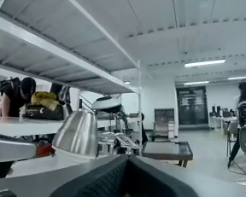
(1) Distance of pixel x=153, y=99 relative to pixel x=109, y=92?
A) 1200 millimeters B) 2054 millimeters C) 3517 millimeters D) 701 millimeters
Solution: C)
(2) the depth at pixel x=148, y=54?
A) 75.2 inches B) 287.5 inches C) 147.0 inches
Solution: C)
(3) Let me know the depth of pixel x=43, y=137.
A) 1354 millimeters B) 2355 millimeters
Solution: A)
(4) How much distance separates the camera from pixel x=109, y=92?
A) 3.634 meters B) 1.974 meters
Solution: B)
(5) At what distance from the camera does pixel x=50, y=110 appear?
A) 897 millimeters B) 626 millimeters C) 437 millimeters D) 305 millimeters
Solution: A)
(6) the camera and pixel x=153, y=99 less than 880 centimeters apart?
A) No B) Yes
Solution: B)
